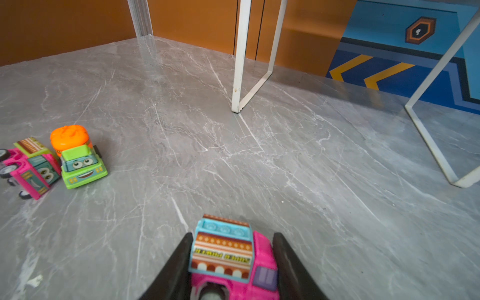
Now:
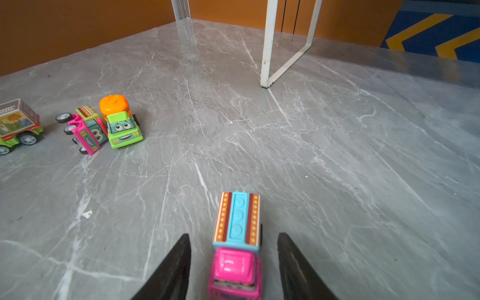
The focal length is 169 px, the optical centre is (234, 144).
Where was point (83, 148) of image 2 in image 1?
[25, 192]
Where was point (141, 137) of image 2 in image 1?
[105, 172]
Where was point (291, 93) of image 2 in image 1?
[260, 118]
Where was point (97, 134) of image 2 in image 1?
[47, 173]
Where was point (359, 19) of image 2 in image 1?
[308, 53]
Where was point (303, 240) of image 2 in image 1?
hidden
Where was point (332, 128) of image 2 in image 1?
[299, 152]
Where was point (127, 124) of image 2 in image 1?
[89, 159]
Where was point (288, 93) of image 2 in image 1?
[257, 118]
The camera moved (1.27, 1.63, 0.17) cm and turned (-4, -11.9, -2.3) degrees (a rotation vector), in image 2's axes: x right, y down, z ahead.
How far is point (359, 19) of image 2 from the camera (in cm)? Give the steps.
In image 1: (308, 53)
Lens distortion: small, but non-square pixels can throw off triangulation
Depth ≈ 37.6 cm
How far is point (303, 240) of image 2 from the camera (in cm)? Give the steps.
In image 1: hidden, so can't triangulate
Depth ≈ 11.7 cm
